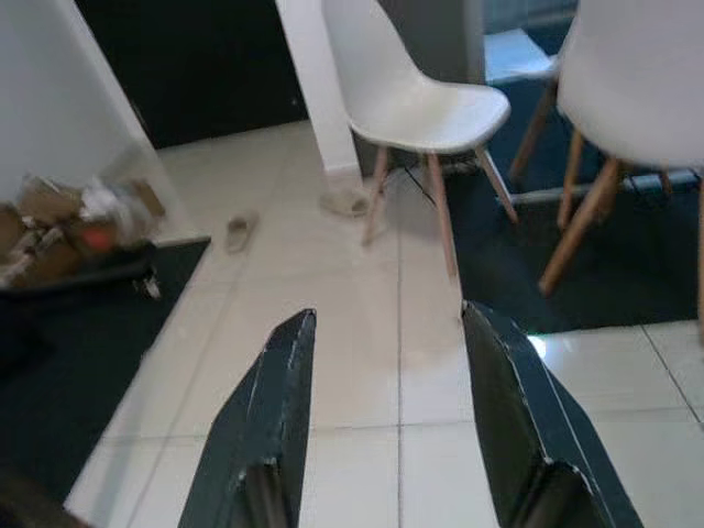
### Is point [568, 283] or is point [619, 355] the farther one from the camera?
Point [568, 283].

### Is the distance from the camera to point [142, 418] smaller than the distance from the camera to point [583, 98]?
No.

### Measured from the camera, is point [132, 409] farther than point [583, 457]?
Yes.

